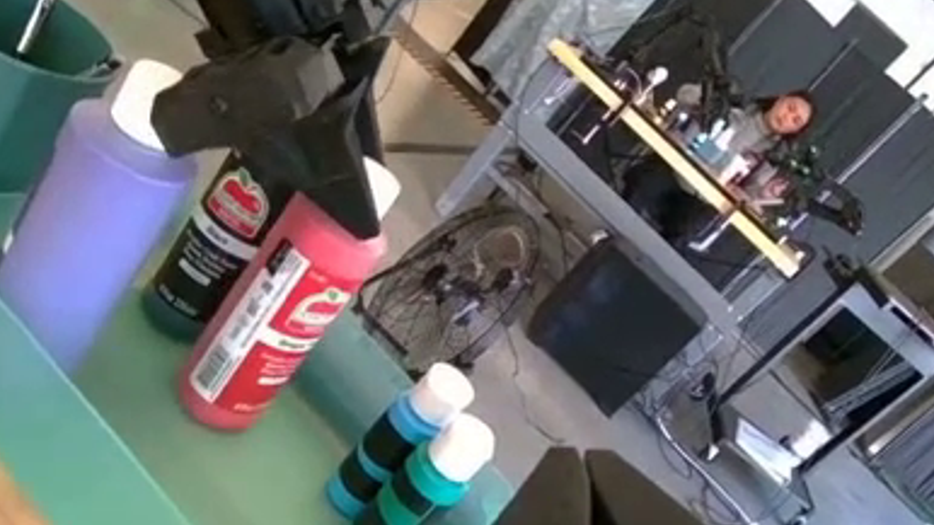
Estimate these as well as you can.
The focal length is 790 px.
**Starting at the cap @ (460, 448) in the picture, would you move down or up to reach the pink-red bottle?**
up

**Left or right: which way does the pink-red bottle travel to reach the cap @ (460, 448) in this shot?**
right

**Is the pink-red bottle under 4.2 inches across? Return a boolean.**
true

